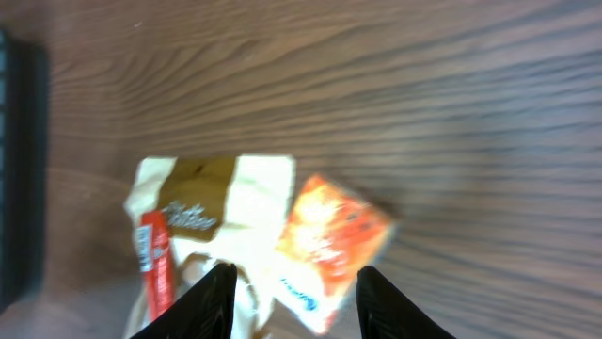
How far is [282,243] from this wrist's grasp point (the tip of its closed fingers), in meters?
0.086

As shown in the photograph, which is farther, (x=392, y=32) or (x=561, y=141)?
(x=392, y=32)

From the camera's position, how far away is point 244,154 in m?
0.225

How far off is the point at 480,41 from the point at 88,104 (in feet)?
1.214

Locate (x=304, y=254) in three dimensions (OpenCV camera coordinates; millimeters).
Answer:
(3, 48, 168)

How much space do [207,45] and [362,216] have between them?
0.187m

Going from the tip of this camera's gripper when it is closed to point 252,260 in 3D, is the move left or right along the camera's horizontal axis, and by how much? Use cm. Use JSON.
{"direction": "left", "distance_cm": 3.1}

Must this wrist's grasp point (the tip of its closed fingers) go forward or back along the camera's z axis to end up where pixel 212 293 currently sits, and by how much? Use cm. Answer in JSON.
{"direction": "back", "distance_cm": 2.1}

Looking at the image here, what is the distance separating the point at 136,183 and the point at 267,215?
146 mm

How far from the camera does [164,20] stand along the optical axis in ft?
0.895

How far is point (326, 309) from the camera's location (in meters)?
0.164

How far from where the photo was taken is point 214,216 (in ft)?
0.705

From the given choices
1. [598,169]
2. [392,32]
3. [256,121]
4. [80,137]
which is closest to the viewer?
[598,169]

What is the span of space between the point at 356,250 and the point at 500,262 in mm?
70

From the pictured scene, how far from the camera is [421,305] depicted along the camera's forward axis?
0.165 metres

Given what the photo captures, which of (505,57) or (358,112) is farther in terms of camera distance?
(358,112)

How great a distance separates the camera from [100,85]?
32.3 cm

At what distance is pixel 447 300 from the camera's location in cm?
15.9

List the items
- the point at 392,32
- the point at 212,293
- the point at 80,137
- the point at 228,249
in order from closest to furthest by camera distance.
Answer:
1. the point at 212,293
2. the point at 392,32
3. the point at 228,249
4. the point at 80,137

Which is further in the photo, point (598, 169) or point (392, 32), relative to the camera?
point (392, 32)

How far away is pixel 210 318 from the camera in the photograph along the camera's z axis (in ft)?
0.236

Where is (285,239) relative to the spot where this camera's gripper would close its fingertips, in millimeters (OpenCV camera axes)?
(-7, 7, 83)

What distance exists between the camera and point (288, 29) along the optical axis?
0.684 feet

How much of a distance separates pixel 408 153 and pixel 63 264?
40.9 centimetres

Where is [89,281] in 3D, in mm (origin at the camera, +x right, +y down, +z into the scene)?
(-228, 123, 330)

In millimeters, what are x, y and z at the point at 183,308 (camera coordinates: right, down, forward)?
(-25, 30, 65)

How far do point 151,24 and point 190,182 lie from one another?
0.161 metres
